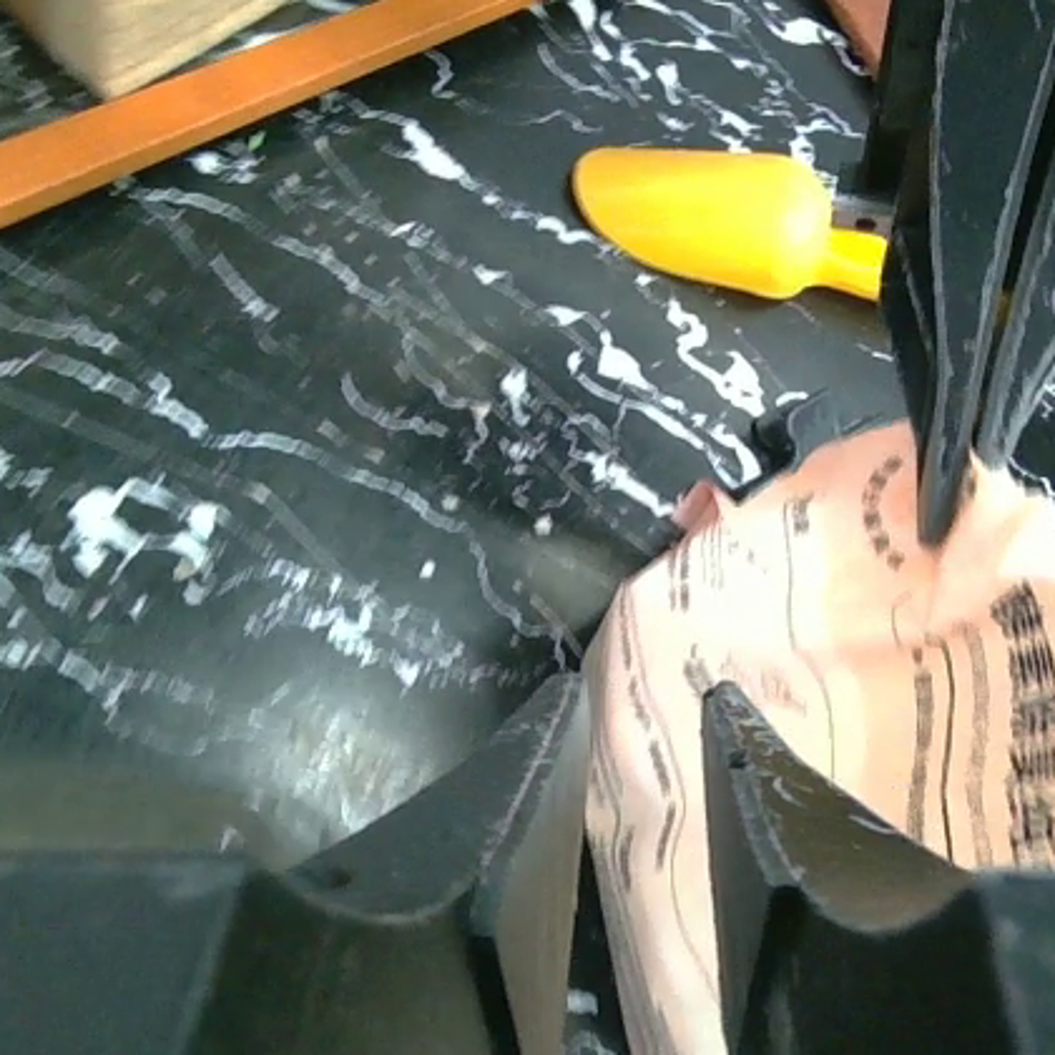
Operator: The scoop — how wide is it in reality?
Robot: About 2.1 inches
